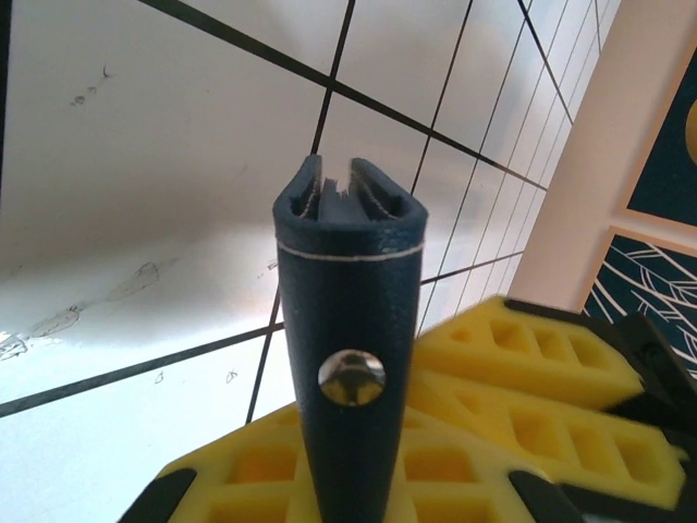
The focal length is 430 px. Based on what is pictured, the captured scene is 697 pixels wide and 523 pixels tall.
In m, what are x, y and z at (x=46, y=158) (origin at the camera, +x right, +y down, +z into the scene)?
(-0.064, -0.022, 0.090)

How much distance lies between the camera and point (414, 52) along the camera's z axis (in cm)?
19.7

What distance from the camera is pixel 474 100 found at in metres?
0.28

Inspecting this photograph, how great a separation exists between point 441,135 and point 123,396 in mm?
212

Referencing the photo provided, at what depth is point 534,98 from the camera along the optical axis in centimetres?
39.9

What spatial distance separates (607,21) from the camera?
559 mm

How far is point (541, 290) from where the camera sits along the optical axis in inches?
28.21

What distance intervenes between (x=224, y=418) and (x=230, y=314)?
0.05 metres

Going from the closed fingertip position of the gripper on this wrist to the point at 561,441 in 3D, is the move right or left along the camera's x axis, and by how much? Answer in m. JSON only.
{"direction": "right", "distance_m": 0.044}

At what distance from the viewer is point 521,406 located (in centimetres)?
9.5

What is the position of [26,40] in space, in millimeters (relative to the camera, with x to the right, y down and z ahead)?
(-60, -42, 81)

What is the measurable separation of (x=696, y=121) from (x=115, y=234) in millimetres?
782

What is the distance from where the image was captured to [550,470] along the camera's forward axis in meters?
0.08

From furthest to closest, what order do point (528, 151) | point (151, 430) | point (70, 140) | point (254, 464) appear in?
point (528, 151)
point (151, 430)
point (70, 140)
point (254, 464)

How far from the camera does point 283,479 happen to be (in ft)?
0.23

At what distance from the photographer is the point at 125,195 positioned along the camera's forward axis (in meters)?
0.11

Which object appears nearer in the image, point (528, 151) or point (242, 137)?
point (242, 137)

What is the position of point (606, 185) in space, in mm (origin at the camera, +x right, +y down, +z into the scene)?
(403, -122, 664)

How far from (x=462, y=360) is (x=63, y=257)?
98 mm

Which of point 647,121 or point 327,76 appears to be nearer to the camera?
point 327,76

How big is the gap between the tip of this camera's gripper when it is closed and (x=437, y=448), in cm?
2.8

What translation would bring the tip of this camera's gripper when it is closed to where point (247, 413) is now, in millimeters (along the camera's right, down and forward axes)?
(-45, 32, 97)

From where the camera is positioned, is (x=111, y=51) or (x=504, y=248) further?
(x=504, y=248)

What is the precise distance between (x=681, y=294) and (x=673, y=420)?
667 millimetres

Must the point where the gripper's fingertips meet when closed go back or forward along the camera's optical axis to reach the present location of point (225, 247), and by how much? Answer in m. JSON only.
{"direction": "forward", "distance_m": 0.050}

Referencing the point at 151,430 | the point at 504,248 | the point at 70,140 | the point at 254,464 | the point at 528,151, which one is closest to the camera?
the point at 254,464

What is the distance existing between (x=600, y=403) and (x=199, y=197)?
0.407 ft
